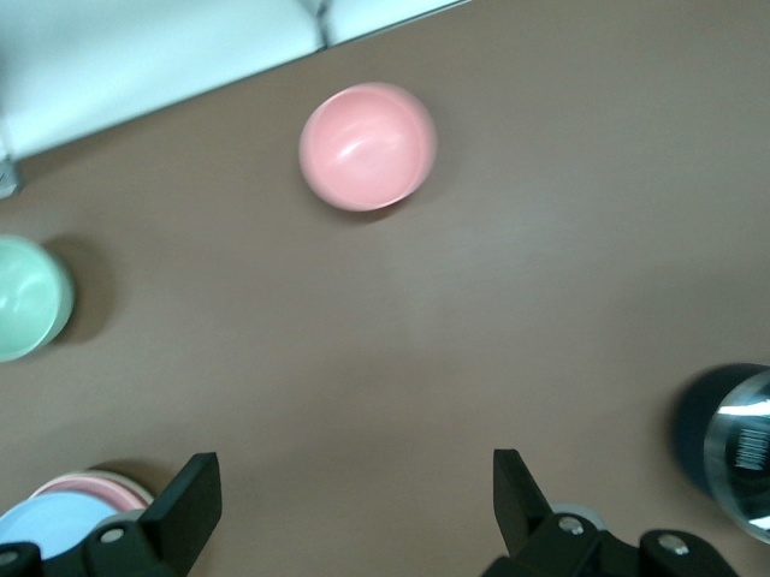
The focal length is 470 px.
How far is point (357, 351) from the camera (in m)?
0.554
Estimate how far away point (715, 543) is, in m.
0.517
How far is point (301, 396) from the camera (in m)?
0.554
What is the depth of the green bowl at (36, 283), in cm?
53.3
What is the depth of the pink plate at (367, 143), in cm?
52.0
